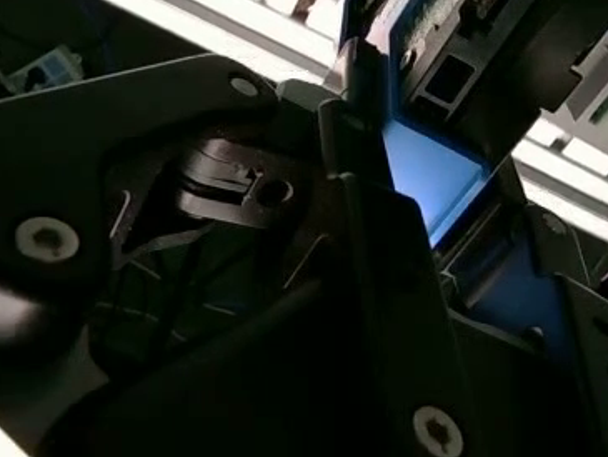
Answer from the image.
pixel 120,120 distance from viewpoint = 0.09 metres
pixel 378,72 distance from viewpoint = 0.14 metres
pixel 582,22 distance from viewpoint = 0.11 metres
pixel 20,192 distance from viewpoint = 0.07 metres
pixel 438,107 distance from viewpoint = 0.12 metres
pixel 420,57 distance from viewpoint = 0.13 metres
